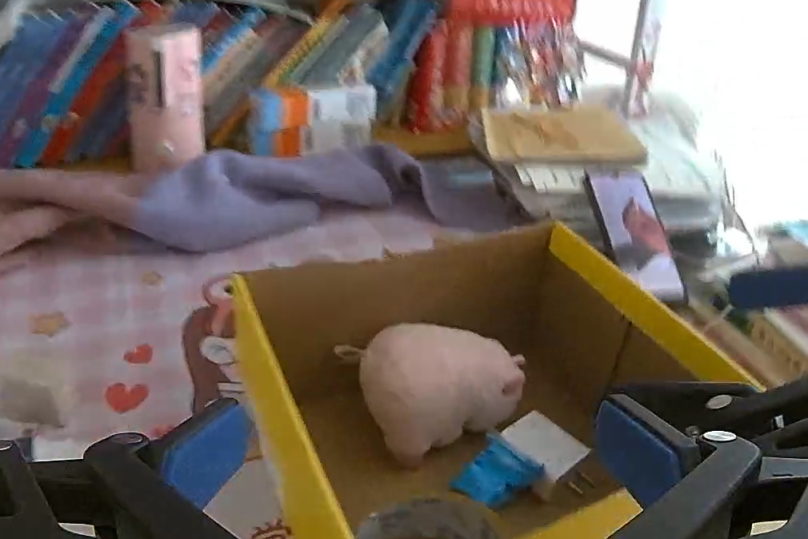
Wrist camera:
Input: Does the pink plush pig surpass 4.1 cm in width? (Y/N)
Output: Y.
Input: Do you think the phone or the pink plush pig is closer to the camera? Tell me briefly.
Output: The pink plush pig sits closer.
